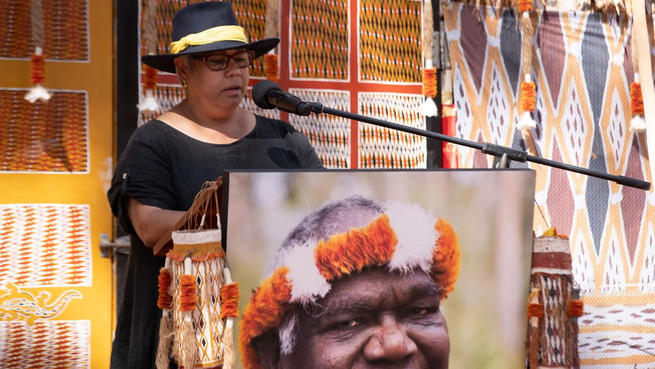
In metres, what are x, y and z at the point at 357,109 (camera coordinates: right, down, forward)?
(0.15, -0.37, 6.80)

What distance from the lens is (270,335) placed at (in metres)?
3.27

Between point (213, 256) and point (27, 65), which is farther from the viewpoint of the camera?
point (27, 65)

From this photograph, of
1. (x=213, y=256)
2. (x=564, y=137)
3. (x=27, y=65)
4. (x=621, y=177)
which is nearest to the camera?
(x=213, y=256)

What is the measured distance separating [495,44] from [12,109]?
8.45ft

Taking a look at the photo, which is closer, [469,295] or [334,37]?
[469,295]

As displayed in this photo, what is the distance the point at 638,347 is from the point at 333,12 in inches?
92.7

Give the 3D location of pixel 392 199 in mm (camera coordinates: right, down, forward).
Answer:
(158, 35, 3381)

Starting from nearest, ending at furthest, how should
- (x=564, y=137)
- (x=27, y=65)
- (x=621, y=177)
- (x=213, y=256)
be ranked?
(x=213, y=256) → (x=621, y=177) → (x=27, y=65) → (x=564, y=137)

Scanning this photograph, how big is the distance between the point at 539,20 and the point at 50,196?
2.77 m

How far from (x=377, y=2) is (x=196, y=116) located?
2.47 meters

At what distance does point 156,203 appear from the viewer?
396 cm

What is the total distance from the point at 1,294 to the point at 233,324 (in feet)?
9.46

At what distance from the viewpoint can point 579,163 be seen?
7.35 meters

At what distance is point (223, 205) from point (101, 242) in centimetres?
302

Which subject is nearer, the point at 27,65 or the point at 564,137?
the point at 27,65

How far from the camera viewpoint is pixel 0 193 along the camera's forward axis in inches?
231

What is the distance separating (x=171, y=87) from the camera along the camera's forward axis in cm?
629

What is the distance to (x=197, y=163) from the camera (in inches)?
170

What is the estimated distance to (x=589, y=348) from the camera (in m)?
7.15

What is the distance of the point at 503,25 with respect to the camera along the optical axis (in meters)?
7.17

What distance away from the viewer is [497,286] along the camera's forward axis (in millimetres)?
3682

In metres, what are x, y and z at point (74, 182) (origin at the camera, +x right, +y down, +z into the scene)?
(-1.10, -0.01, 6.06)
